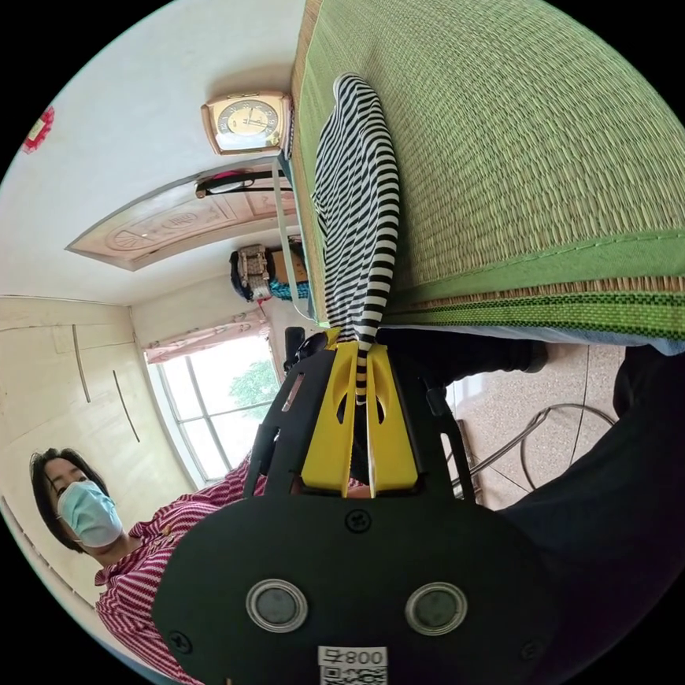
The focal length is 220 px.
1. pixel (511, 184) or pixel (266, 324) nearer to camera
[1] pixel (266, 324) [2] pixel (511, 184)
2
2. pixel (163, 393) or pixel (334, 454) nearer to camera
[1] pixel (334, 454) [2] pixel (163, 393)
1
3. pixel (251, 335) or pixel (206, 212) nearer to camera
[1] pixel (251, 335) [2] pixel (206, 212)
2
